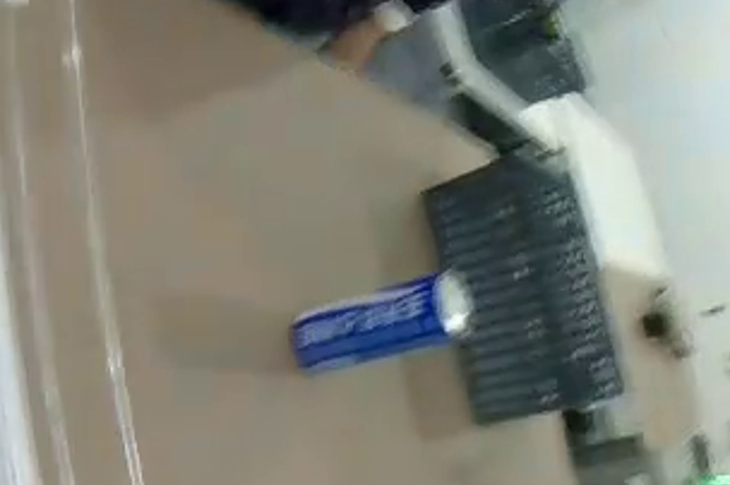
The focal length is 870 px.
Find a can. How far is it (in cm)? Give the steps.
Position in the image: (419, 313)
Endpoints: (374, 294), (390, 356)
Size in pixels = sqrt((390 - 374)**2 + (356 - 294)**2) = 64 px
Real size ~ 5.0 cm
Distance = focal length * real size / size in pixels = 870 * 5.0 / 64 = 68.0 cm
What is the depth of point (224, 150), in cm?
65.7
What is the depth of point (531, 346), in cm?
92.1
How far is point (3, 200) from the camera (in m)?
0.448
